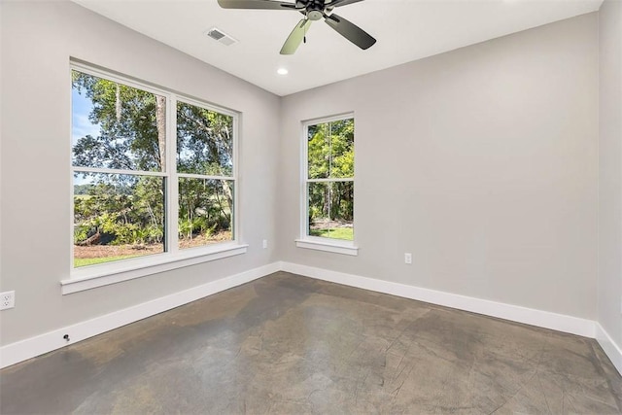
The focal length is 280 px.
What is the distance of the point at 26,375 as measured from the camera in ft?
6.11

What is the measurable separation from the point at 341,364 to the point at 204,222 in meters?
2.37

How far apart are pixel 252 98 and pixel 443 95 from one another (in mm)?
2471

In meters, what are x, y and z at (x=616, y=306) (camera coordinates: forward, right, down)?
(2.03, 2.23, 0.72)

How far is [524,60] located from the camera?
2643 millimetres

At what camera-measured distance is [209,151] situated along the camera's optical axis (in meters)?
3.55

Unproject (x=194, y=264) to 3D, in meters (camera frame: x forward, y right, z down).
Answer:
(3.25, -1.35, 0.67)

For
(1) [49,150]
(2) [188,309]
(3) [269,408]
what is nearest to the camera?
(3) [269,408]

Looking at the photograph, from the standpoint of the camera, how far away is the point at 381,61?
3.25 meters

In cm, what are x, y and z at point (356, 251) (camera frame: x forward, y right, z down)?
(371, 60, 58)

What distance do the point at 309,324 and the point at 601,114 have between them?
309 cm

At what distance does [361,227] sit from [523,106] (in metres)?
2.11

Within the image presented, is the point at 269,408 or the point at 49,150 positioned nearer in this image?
the point at 269,408

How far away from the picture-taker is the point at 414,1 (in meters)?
2.23

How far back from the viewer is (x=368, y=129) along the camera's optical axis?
11.8 feet

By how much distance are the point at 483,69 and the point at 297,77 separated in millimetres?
2120

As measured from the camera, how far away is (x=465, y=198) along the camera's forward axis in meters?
2.96

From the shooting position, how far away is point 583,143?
242cm

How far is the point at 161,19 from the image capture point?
98.2 inches

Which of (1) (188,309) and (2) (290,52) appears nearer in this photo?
(2) (290,52)

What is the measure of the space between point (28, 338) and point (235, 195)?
93.7 inches

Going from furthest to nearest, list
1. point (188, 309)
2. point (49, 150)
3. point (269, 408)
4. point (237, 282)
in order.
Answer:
1. point (237, 282)
2. point (188, 309)
3. point (49, 150)
4. point (269, 408)

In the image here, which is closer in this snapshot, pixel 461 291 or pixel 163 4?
pixel 163 4
